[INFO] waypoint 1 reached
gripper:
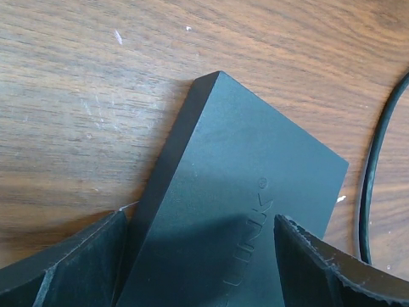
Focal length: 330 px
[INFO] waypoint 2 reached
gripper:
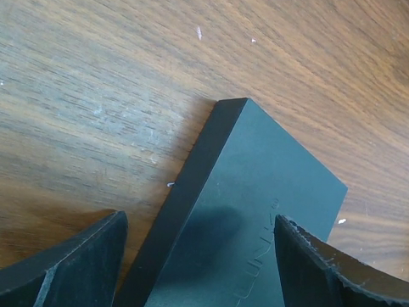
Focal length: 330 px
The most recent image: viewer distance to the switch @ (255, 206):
16.3 cm
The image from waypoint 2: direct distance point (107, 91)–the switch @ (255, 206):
8.8 cm
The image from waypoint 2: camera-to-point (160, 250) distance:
14.5 cm
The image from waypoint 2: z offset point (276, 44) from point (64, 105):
5.9 cm
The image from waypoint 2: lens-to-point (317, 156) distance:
22.5 cm
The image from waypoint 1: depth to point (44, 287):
7.7 cm
